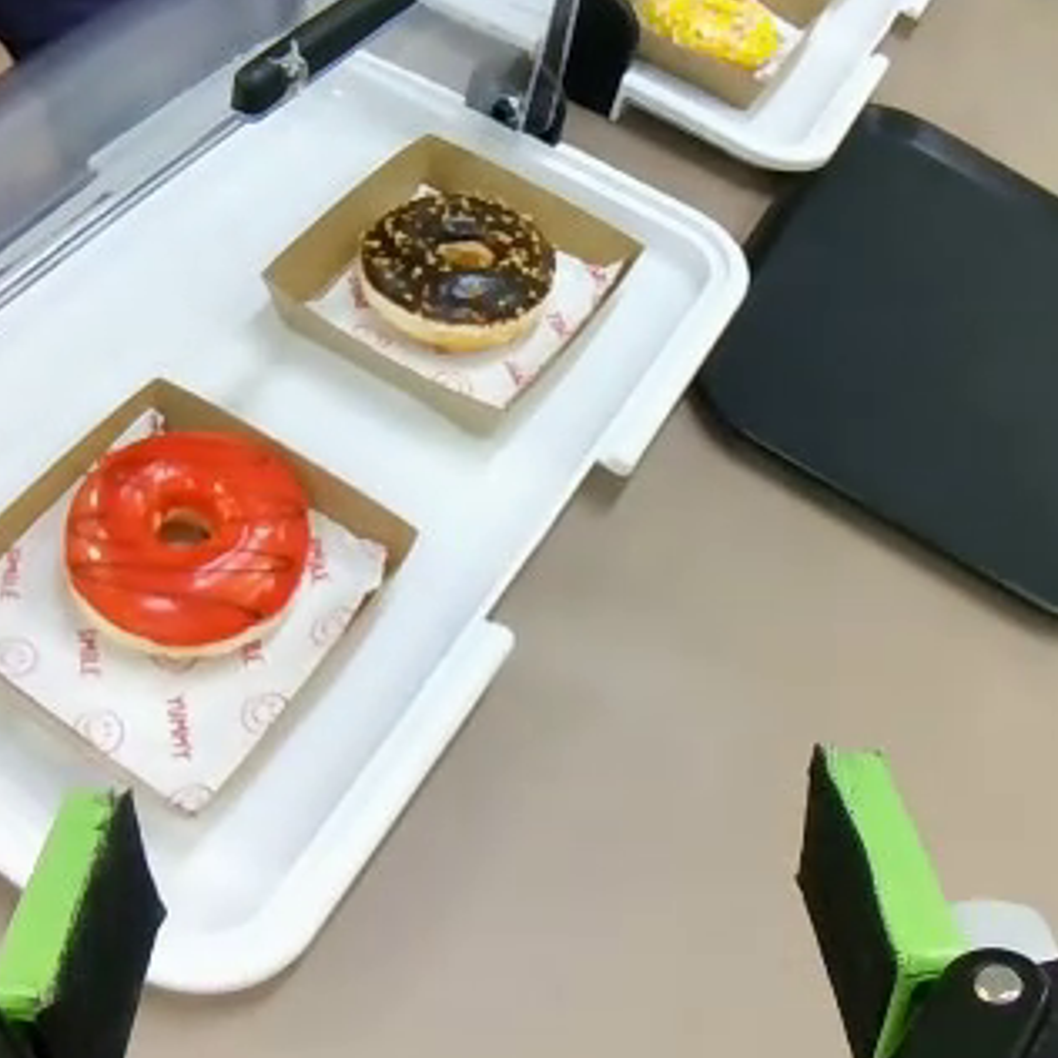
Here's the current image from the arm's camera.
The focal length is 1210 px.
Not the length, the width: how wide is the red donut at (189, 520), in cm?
It measures about 9.3 cm.
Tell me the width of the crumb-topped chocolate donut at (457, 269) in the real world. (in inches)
The crumb-topped chocolate donut at (457, 269): about 3.6 in.
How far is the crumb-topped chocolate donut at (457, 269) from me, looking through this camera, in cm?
56.3 cm or so.
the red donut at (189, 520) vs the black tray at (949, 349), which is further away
Farther: the black tray
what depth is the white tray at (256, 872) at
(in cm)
I'd say 40.6 cm.
